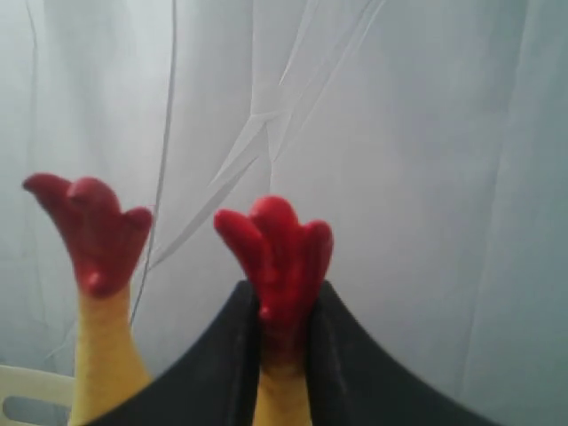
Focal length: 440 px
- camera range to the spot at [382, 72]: 47.4 cm
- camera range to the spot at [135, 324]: 56.7 cm
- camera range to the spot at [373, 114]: 48.3 cm
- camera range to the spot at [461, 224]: 49.3 cm
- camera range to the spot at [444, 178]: 48.7 cm
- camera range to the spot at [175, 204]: 52.9 cm
